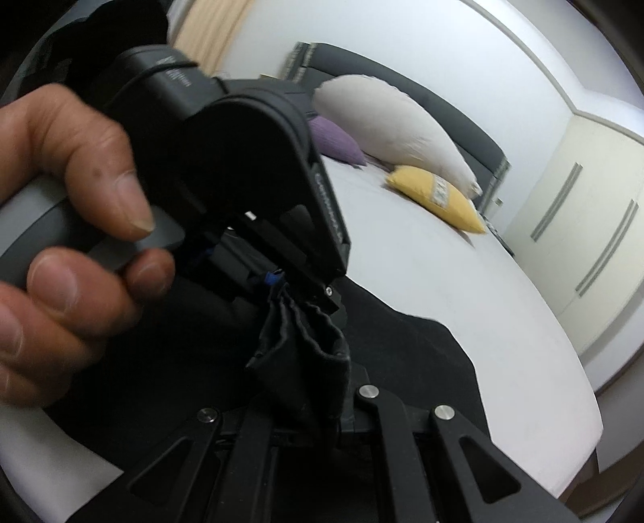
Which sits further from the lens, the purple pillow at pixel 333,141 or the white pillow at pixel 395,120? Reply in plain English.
It's the white pillow.

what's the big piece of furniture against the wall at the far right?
a cream wardrobe

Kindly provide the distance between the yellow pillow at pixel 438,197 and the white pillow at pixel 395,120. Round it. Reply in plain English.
56 centimeters

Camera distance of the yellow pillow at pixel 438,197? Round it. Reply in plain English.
Depth: 78 centimeters.

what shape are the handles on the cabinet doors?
long, straight bars

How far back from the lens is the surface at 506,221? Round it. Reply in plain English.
Its depth is about 206 centimeters.

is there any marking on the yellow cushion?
yes, it has a pale patch with dark markings on it.

